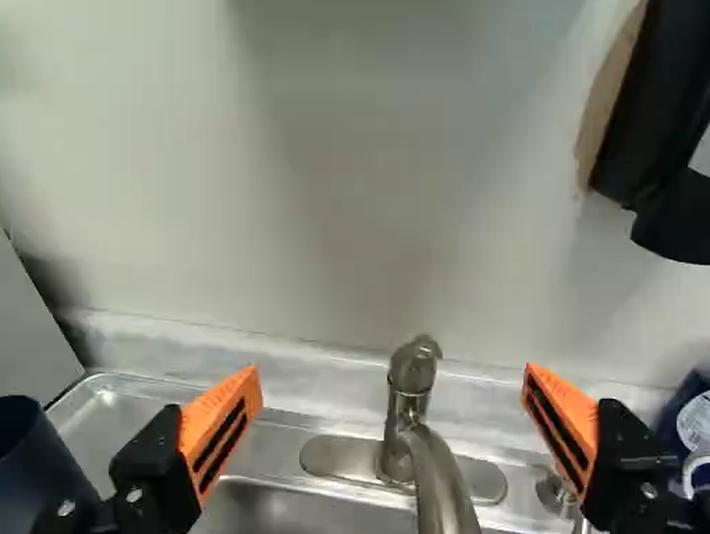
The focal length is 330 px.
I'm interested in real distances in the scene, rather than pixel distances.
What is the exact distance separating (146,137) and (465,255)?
0.37 meters

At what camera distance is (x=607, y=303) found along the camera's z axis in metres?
0.35

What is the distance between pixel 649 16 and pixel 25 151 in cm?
64.9

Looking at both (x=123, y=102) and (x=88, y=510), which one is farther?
(x=123, y=102)

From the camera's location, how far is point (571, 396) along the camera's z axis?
13.2 cm

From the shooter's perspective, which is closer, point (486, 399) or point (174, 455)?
point (174, 455)

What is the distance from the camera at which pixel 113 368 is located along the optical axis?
1.828ft

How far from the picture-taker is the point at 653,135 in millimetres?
233

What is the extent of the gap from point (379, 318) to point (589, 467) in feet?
1.10

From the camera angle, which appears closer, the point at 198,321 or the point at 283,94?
the point at 283,94

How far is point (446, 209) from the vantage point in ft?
1.15

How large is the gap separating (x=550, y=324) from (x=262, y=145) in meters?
0.39

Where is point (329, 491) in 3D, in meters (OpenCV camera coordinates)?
(-0.031, 0.270, 0.382)

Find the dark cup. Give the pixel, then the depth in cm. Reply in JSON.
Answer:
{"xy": [18, 488], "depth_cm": 26.5}

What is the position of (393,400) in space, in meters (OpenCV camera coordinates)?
(0.039, 0.137, 0.329)

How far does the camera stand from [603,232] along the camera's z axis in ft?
1.05

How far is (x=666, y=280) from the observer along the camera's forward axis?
0.32 meters

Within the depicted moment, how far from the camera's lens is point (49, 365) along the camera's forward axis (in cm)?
46.5
